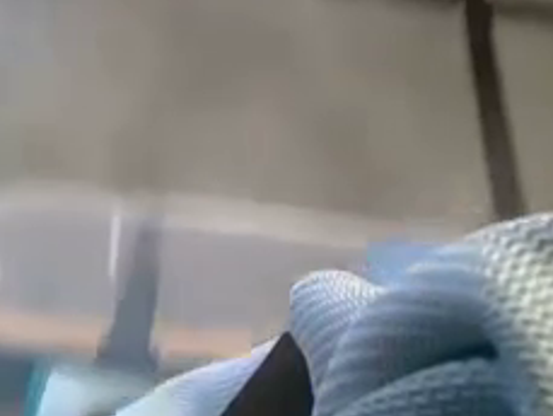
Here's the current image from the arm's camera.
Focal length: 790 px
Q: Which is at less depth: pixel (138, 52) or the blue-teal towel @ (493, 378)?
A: blue-teal towel @ (493, 378)
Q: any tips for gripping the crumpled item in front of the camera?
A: pinch a raised fold
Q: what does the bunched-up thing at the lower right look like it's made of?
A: soft woven fabric
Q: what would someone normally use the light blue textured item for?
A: it looks like a towel or cloth, normally used for drying or wiping things.
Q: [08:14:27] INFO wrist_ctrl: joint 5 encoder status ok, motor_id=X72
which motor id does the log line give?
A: X72
